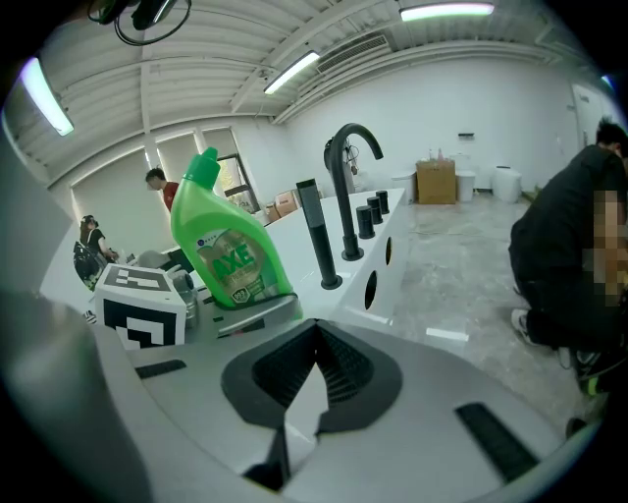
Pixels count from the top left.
**Question:** Which one is deeper in the image, the tall curved faucet at <345, 197> or the spot at <300, 173>?
(a) the spot at <300, 173>
(b) the tall curved faucet at <345, 197>
**Answer:** a

**Question:** Which one is deeper in the image, the spot at <427, 271> or the spot at <269, 140>?
(a) the spot at <269, 140>
(b) the spot at <427, 271>
**Answer:** a

**Question:** Which one is deeper in the image, the spot at <364, 165> or the spot at <402, 141>?
(a) the spot at <402, 141>
(b) the spot at <364, 165>
**Answer:** b

